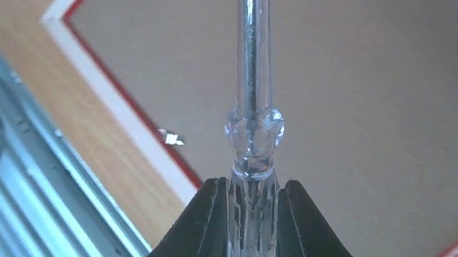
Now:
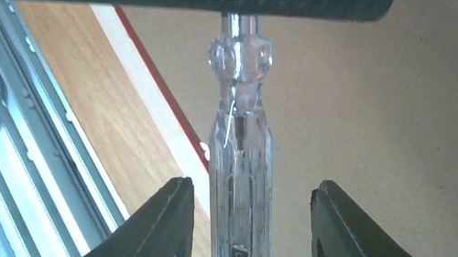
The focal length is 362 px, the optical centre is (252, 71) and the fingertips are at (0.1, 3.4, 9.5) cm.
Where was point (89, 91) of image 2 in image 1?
[65, 106]
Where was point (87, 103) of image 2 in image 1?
[66, 117]
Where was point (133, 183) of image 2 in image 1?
[116, 177]
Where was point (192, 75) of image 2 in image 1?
[146, 72]
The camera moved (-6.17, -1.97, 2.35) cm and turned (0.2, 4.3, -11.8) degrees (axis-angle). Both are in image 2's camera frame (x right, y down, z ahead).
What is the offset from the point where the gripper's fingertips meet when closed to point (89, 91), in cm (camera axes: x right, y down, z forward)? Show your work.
Same point in image 1: (65, 106)
Lens distortion: small
Corrected for the turn = (65, 106) rotated by (-0.2, -4.3, 11.8) degrees = (26, 65)
Disparity in x = 26 - 89 = -63 px
Pixels from centre = 26 - 252 = -226 px
Depth = (focal length * move right - pixels from centre * move ahead) / disparity = (362 * (-6.17) - (-226) * 2.35) / (-63) = (-2233.54 - (-531.1)) / (-63) = -1702.44 / (-63) = 27.0 cm
Right of the camera = (x - centre x) * depth / focal length = (89 - 252) * 27.0 / 362 = -12.2 cm
Down from the camera = (y - centre y) * depth / focal length = (91 - 71) * 27.0 / 362 = 1.5 cm
Offset = (right, down, depth) - fingertips = (-12.2, 1.5, 27.0) - (0.1, 3.4, 9.5) = (-12.3, -1.9, 17.5) cm
Between the fingers? no
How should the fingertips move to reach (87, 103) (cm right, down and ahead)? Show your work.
Same point in image 1: (66, 117)
Lens distortion: small
Corrected for the turn = (66, 117) rotated by (-0.2, -4.3, 11.8) degrees = (24, 77)
Disparity in x = 24 - 87 = -63 px
Pixels from centre = 24 - 252 = -228 px
Depth = (focal length * move right - pixels from centre * move ahead) / disparity = (362 * (-6.17) - (-228) * 2.35) / (-63) = (-2233.54 - (-535.8)) / (-63) = -1697.74 / (-63) = 26.9 cm
Right of the camera = (x - centre x) * depth / focal length = (87 - 252) * 26.9 / 362 = -12.3 cm
Down from the camera = (y - centre y) * depth / focal length = (103 - 71) * 26.9 / 362 = 2.4 cm
Offset = (right, down, depth) - fingertips = (-12.3, 2.4, 26.9) - (0.1, 3.4, 9.5) = (-12.4, -1.0, 17.4) cm
Between the fingers? no
